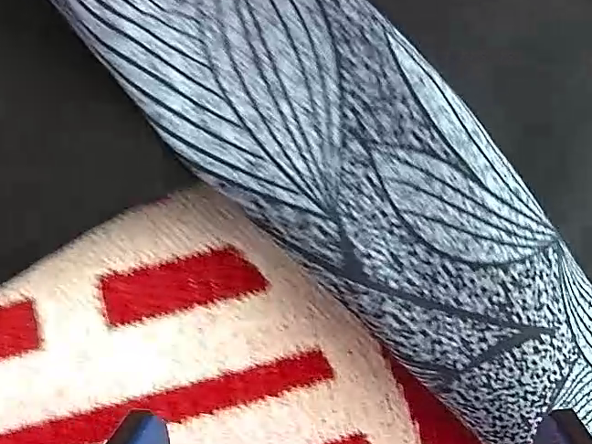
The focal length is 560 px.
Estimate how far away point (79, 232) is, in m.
0.13
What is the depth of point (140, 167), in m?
0.14
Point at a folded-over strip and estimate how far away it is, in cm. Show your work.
Location: (347, 152)
Edge pixels: (256, 224), (417, 51)
Size in the image = √((417 − 256)² + (224 − 51)²) = 236 px
Physical size ≈ 6.6 cm
Distance from the camera = focal length × physical size / size in the image = 560 × 6.6 / 236 = 15.7 cm
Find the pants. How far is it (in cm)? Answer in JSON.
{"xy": [438, 26], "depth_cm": 16.1}
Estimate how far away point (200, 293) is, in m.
0.15
